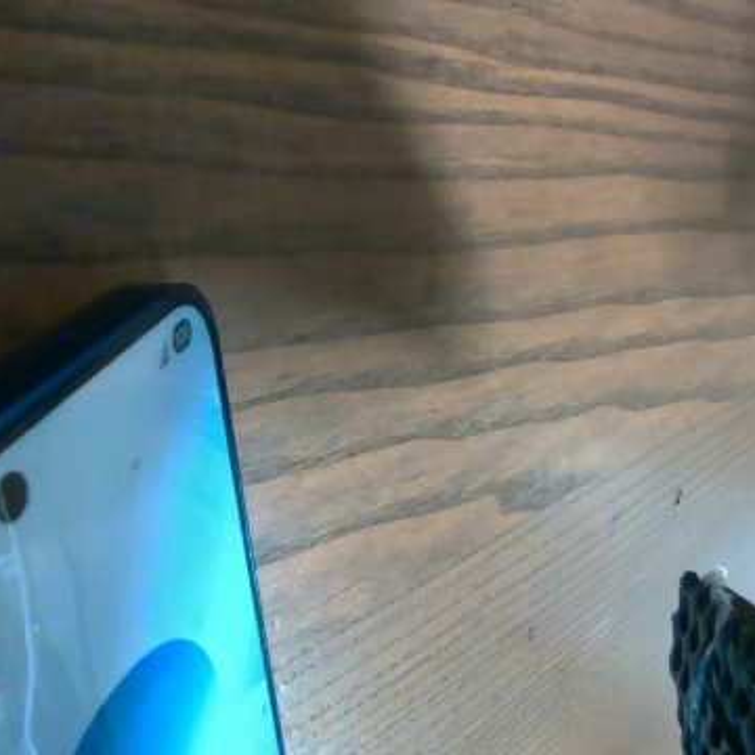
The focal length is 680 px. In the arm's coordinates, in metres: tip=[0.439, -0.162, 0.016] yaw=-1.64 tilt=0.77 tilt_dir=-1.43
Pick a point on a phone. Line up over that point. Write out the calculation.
Phone: at (11, 590)
Where the gripper would land: (318, 544)
Gap right in the image ≈ -0.045 m
Gap up in the image ≈ 0.020 m, after correcting for the viewing angle (in raw pixels, the point is below the landing spot)
Image right, in the arm's axes = (cos(yaw), sin(yaw)) = (cos(-1.64), sin(-1.64)) = (-0.069, -0.998)
Image up, in the arm's axes = (-sin(yaw), cos(yaw)) = (0.998, -0.069)
Move = gap right * image right + gap up * image up = -0.045 * (-0.069, -0.998) + 0.020 * (0.998, -0.069) = (0.023, 0.044) m
Target = tip + move = (0.439, -0.162) + (0.023, 0.044) = (0.462, -0.118) m
Length of the move = sqrt(0.023^2 + 0.044^2) = 0.050 m
Already lined up (within 0.02 m)? 0.050 >= 0.02, so no
